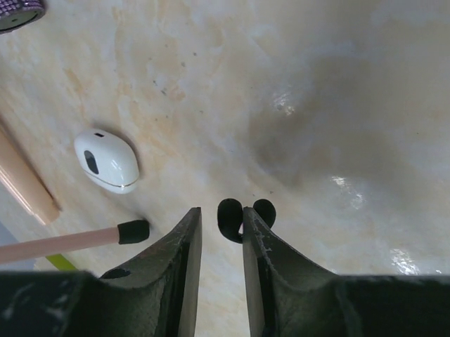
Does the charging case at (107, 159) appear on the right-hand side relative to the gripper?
no
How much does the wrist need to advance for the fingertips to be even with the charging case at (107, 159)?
I'd say 5.7 cm.
